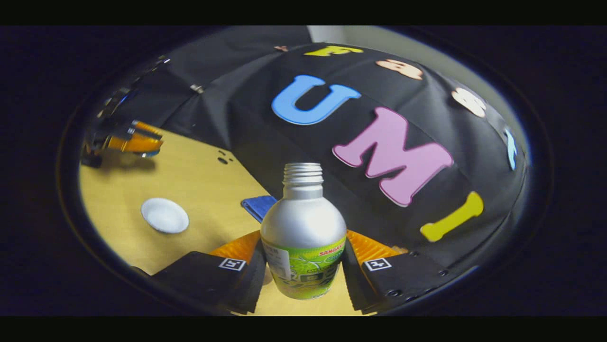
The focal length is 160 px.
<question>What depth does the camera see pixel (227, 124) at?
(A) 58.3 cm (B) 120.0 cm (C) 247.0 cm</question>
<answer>A</answer>
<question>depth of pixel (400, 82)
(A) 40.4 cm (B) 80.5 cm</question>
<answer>A</answer>
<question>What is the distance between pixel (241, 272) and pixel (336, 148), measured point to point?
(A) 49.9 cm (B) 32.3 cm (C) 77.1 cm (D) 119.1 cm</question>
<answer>A</answer>
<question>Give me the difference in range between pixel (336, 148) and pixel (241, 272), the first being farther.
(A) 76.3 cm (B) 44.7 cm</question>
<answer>B</answer>
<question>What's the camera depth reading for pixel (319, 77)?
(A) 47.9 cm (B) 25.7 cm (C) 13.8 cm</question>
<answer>A</answer>
